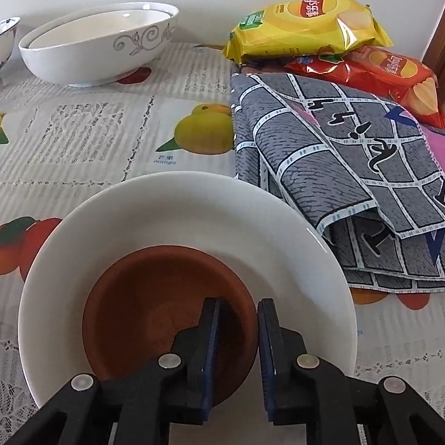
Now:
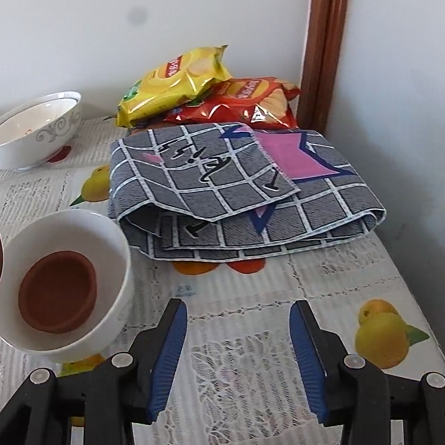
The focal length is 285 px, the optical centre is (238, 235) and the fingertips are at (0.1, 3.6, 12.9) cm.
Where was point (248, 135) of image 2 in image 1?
[414, 125]
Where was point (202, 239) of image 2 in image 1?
[385, 260]
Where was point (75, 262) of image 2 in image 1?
[201, 269]
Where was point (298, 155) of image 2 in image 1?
out of view
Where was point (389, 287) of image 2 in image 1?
out of view
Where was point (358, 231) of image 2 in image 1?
out of view
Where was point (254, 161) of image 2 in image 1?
[420, 161]
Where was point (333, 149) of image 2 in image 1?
out of view
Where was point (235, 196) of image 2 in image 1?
[412, 204]
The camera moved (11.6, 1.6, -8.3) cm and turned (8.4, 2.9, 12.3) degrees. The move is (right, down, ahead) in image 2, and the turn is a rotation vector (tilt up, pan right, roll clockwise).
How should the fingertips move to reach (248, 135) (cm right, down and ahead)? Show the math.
Match in image 1: (414, 125)
Lens distortion: too large to triangulate
Depth by eye ≈ 31.4 cm
Right of the camera ≈ 1.2 cm
Down from the camera ≈ -11.5 cm
Offset = (right, down, depth) - fingertips = (1.2, -11.5, 31.4) - (0.1, 3.6, 12.9) = (1.1, -15.1, 18.5) cm
If I closed now, would that point be between the fingertips? no
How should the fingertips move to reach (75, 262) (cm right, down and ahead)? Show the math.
Match in image 1: (201, 269)
Lens distortion: too large to triangulate
Depth by eye ≈ 19.8 cm
Right of the camera ≈ -12.9 cm
Down from the camera ≈ 2.1 cm
Offset = (right, down, depth) - fingertips = (-12.9, 2.1, 19.8) - (0.1, 3.6, 12.9) = (-13.0, -1.5, 6.9) cm
If I closed now, would that point be between the fingertips? no
